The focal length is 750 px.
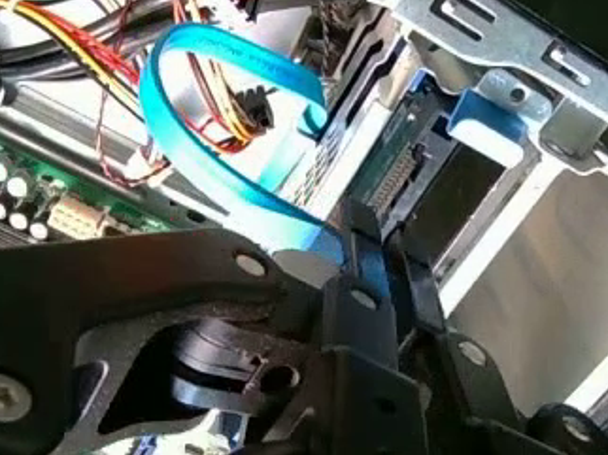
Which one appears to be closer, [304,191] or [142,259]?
[142,259]

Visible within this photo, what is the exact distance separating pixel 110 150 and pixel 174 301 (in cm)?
24.3

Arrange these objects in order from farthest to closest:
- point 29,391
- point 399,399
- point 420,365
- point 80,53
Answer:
point 80,53 → point 420,365 → point 399,399 → point 29,391

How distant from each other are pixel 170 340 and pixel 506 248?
8.96 inches

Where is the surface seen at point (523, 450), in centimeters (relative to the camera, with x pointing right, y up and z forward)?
(2.9, -3.0, 9.7)

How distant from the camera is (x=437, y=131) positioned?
0.169m

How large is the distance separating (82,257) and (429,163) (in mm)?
97

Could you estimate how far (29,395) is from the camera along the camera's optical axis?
7.2cm

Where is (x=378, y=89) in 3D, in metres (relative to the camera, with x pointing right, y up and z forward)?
(0.019, 0.034, 0.189)

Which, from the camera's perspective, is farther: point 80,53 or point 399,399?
point 80,53

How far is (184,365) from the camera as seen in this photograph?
11.0 cm

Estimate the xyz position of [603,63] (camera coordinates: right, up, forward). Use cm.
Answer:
(5.7, 3.1, 14.4)

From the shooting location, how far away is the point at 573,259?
0.837 ft

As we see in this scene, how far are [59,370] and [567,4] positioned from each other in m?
0.108

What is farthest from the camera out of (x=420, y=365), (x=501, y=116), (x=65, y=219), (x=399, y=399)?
(x=65, y=219)

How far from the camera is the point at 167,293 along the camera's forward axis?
98 mm

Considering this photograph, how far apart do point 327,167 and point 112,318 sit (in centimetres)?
11.0

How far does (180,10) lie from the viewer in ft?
0.772

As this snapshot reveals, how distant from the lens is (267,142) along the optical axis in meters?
0.299

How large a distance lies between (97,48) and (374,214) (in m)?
0.124

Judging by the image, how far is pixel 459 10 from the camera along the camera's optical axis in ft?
0.467

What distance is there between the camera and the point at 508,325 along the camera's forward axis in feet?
0.916
